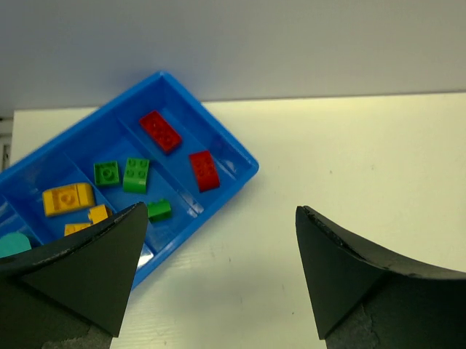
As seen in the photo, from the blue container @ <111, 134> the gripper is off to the right.
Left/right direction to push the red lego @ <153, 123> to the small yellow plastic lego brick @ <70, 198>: left.
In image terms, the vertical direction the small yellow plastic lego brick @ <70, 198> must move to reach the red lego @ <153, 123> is up.
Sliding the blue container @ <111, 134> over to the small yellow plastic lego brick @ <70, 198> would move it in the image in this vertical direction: down.
